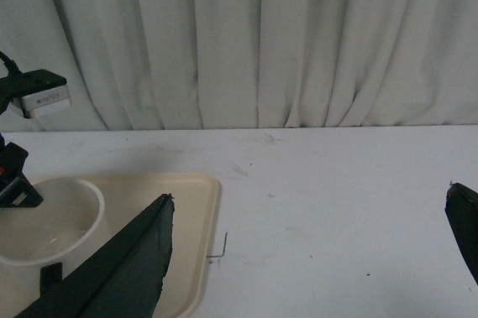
Question: Along the approach axis only, how far from the fingertips to the small white tag seen at column 42, row 101 (cm)? Round it. Number only.
Answer: 20

Question: Operator question: is the small white tag seen at column 42, row 101 to the gripper's left in this view? (Y/N)
Answer: Y

